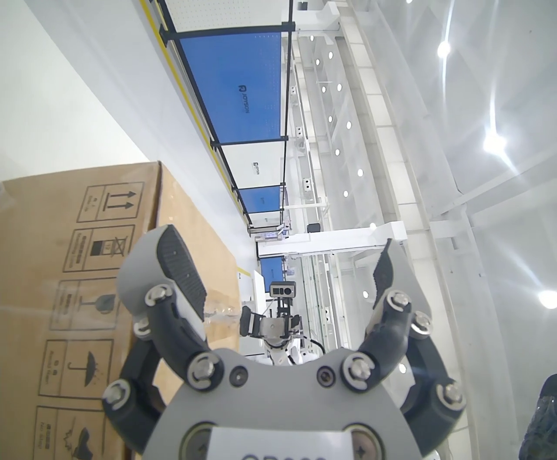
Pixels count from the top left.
How far does the surface at x=181, y=156 lie from the point of view of this shot? (in metres) Number only.
2.04
From where this photo was taken, how far away is the surface at x=229, y=164? (in metres) Number only.
3.60
closest to cam between the surface at x=284, y=63 and the surface at x=267, y=111?
surface at x=284, y=63
Is it the surface at x=203, y=98 or the surface at x=91, y=383 that's farther from the camera?
surface at x=203, y=98
Estimate the real-world distance between the surface at x=267, y=111 and the surface at x=203, y=98. (in metres) Number only.
0.77
In this photo, does the surface at x=334, y=217 lie less than 5 m from the point the shot was taken from?
no
